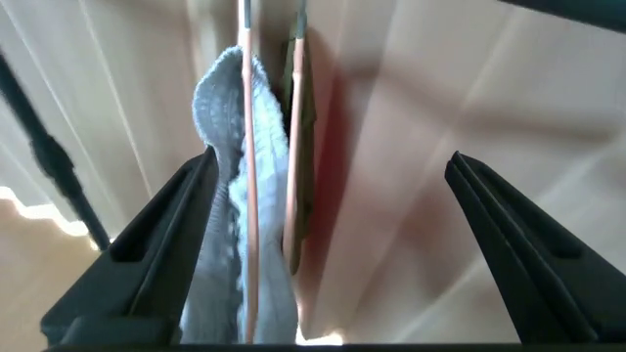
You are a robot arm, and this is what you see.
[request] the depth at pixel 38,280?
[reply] ~1.041 m
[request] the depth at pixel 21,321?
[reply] ~0.975 m
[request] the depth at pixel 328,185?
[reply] ~0.479 m
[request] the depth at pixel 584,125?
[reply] ~0.295 m
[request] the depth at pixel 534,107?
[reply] ~0.299 m
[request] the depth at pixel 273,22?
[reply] ~0.335 m
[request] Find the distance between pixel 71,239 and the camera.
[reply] ~1.148 m
